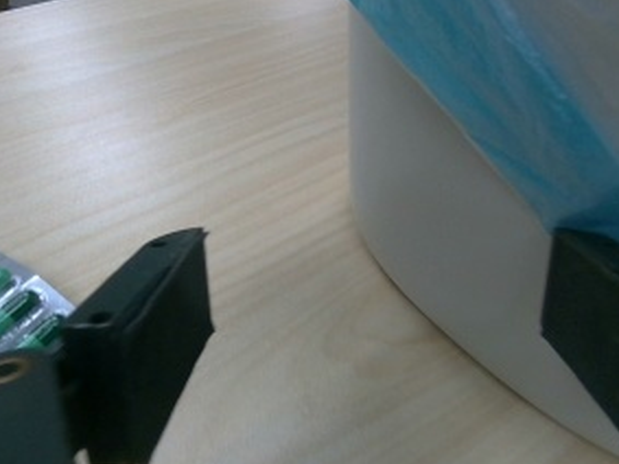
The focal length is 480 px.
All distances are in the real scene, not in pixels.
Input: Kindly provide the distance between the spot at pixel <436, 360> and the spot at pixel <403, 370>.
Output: approx. 13 mm
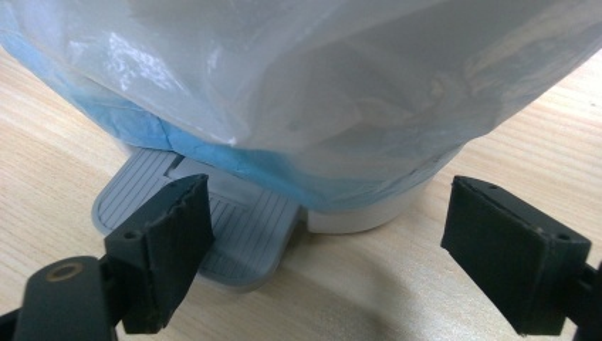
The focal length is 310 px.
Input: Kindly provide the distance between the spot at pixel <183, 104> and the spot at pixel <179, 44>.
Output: approx. 11 mm
